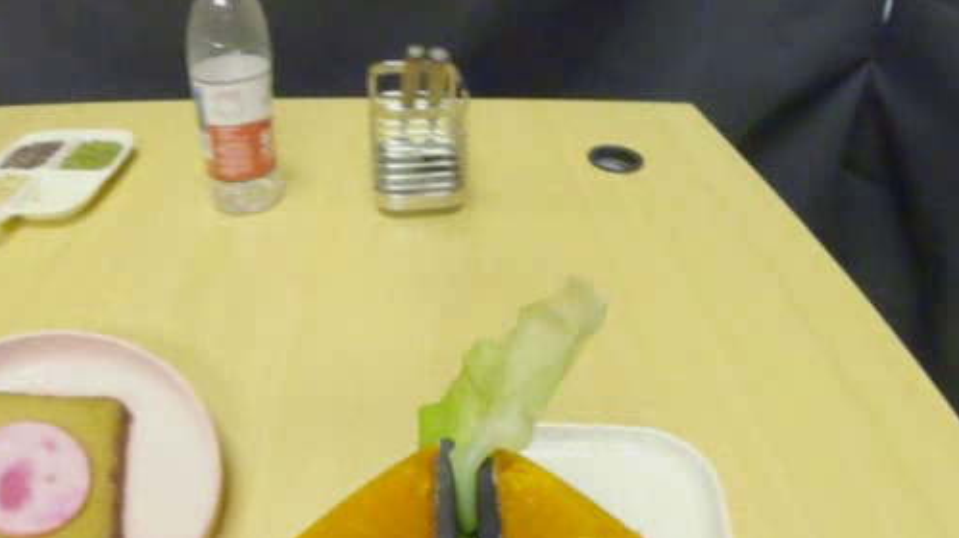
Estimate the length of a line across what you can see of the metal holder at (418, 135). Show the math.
True span ≈ 7.9 cm
Edges: (369, 132), (465, 128)
Apparent span = √((465 − 369)² + (132 − 128)²) = 96 px
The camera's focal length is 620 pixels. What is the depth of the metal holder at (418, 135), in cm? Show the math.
Distance from the camera = focal length × true span ÷ apparent span = 620 × 7.9 ÷ 96 = 51.0 cm
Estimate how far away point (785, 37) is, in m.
0.827
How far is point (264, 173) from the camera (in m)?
0.483
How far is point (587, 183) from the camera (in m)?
0.580
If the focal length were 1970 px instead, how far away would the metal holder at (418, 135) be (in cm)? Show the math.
Distance from the camera = focal length × true span ÷ apparent span = 1970 × 7.9 ÷ 96 = 162.1 cm
